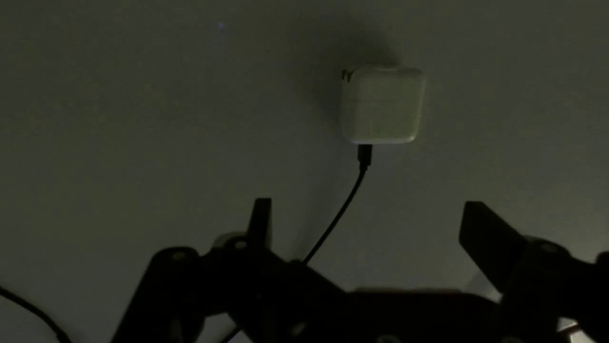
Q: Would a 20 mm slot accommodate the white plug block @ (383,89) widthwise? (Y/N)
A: N.
